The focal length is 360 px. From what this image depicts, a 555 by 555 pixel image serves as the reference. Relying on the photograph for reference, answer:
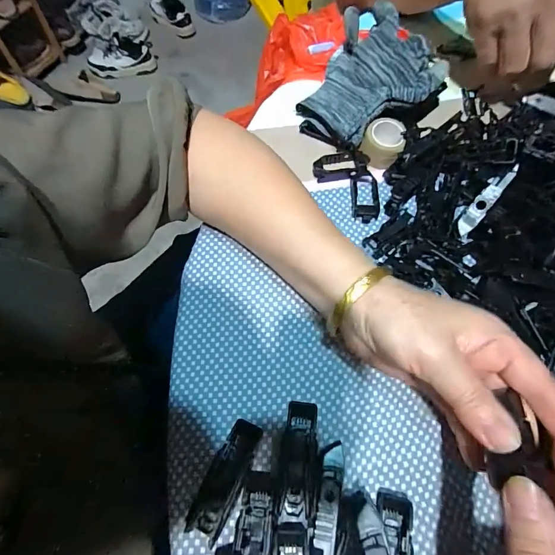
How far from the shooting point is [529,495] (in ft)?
0.479

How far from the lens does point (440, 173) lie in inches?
12.26

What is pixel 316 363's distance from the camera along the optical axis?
0.846 ft

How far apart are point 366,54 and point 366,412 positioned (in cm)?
32.5

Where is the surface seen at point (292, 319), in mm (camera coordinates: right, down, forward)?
(11, 32, 271)

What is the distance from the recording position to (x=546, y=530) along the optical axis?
138 millimetres

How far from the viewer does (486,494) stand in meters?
0.222

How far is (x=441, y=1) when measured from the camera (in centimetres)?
37.3

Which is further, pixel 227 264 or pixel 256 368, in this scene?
pixel 227 264

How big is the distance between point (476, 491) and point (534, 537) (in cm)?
9.3

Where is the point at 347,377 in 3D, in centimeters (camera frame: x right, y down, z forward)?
(4.9, 7.0, 25.2)

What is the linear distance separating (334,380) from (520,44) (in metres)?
0.329

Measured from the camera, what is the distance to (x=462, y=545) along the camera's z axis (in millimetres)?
212

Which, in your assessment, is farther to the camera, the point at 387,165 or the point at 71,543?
the point at 387,165

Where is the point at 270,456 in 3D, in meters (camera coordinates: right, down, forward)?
(-0.004, 0.115, 0.230)

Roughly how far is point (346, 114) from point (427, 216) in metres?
0.120

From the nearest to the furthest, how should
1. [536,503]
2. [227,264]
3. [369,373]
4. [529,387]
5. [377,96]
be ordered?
[536,503] → [529,387] → [369,373] → [227,264] → [377,96]

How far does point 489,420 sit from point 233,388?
0.154 metres

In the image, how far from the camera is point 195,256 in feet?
0.978

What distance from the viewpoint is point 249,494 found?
8.67 inches

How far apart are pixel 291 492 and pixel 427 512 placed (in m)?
0.084

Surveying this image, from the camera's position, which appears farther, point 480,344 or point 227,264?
point 227,264

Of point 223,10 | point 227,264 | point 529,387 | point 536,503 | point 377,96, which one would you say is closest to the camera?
point 536,503
